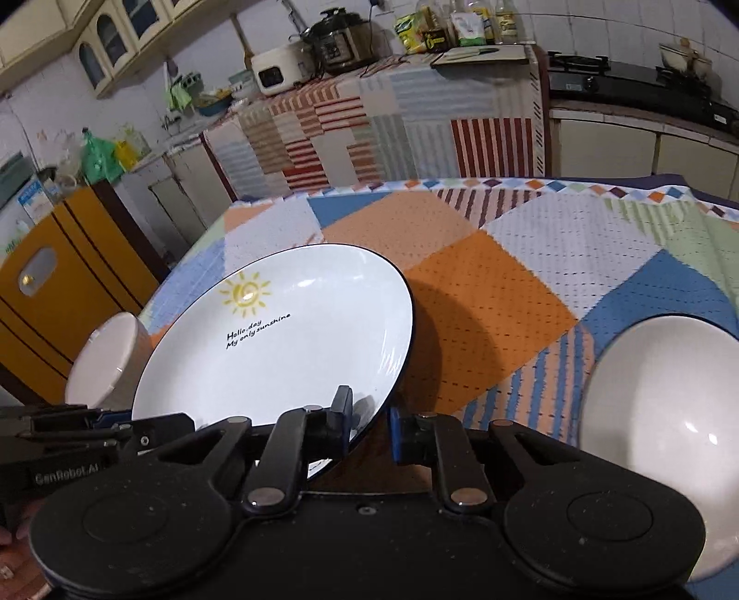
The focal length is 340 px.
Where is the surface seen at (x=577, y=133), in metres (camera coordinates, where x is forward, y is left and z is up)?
(0.743, -0.604, 0.537)

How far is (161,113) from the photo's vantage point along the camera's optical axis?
1.66 meters

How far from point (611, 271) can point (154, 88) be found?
247.2 centimetres

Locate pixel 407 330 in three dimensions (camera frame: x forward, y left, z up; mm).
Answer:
(161, -19, -5)

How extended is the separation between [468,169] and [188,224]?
1.64 meters

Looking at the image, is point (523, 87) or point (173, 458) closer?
point (173, 458)

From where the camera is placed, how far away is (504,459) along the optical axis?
0.07 m

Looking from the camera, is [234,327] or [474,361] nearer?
[474,361]

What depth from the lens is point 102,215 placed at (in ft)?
1.46

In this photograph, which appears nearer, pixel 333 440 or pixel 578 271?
pixel 333 440

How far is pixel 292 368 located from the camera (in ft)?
0.66

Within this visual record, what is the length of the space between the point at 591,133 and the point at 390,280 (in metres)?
0.97

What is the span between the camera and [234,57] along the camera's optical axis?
4.129 feet

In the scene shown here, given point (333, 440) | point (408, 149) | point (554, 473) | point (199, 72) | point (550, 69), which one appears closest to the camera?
point (554, 473)

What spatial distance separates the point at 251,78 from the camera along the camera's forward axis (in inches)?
48.42

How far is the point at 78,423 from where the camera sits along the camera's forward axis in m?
0.15

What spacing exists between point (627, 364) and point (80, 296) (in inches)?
27.33

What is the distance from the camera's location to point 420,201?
332 millimetres

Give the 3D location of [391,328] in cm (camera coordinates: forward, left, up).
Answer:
(17.6, -1.3, -0.4)

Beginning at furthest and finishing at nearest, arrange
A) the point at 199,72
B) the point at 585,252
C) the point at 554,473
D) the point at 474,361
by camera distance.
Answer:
the point at 199,72
the point at 585,252
the point at 474,361
the point at 554,473

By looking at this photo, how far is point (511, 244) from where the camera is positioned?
10.05 inches

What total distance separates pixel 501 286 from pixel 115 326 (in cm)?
35.1

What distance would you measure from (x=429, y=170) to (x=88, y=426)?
3.717ft
